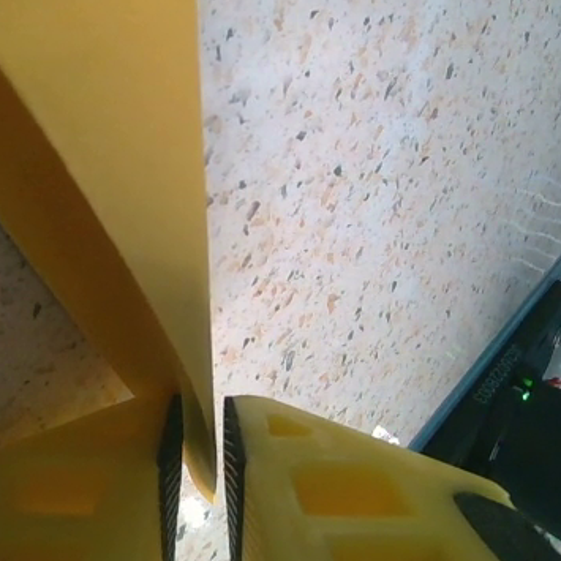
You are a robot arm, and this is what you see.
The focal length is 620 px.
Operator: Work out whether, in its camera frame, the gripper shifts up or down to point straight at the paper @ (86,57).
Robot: up
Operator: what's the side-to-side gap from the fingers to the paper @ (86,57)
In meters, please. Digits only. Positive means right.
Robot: -0.012
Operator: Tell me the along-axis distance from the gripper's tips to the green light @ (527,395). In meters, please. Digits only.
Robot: 0.147
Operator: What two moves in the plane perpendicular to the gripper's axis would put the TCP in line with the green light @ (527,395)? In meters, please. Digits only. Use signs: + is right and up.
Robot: 0.152, -0.139
